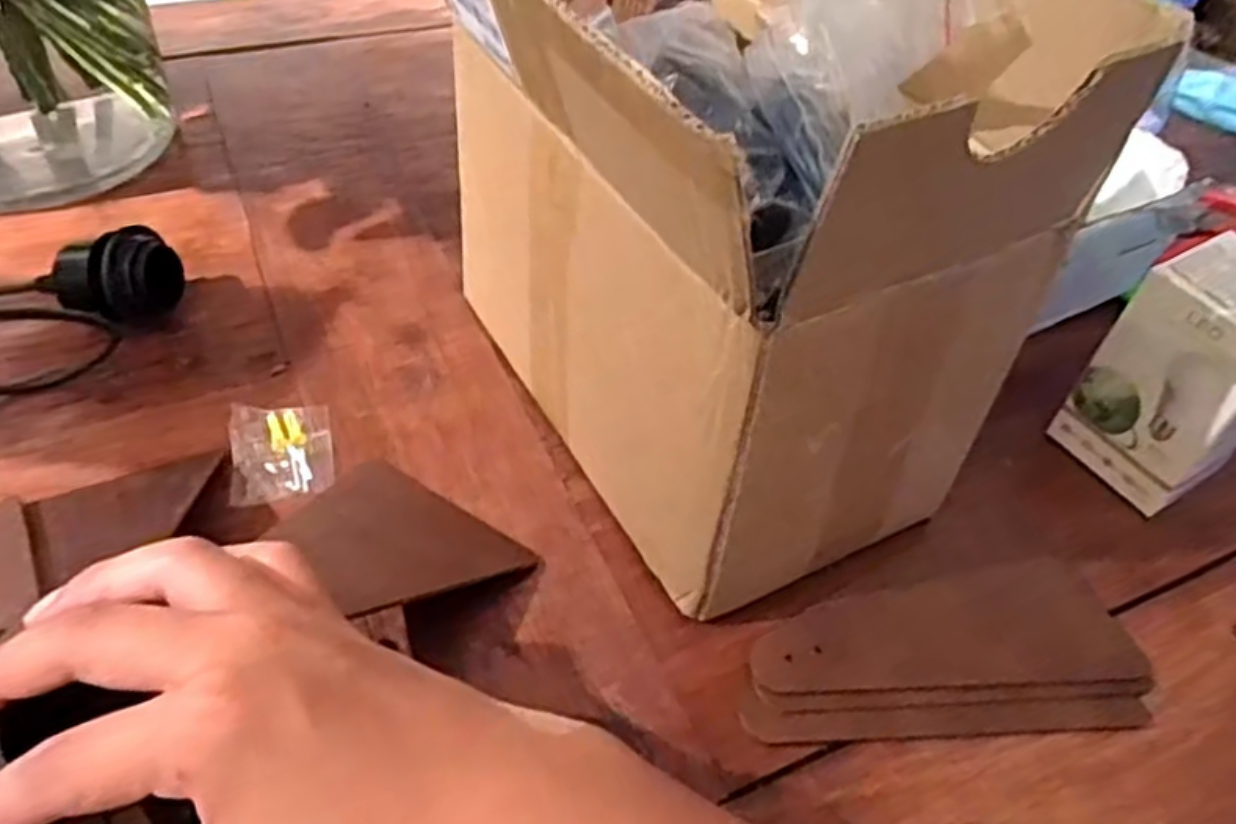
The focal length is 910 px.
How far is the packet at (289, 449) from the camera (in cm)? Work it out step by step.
Edges: (230, 454), (334, 454)
Real size ≈ 5.2 cm
Apparent size = 334 - 230 = 104 px
Distance from the camera = focal length × real size / apparent size = 910 × 5.2 / 104 = 45.5 cm
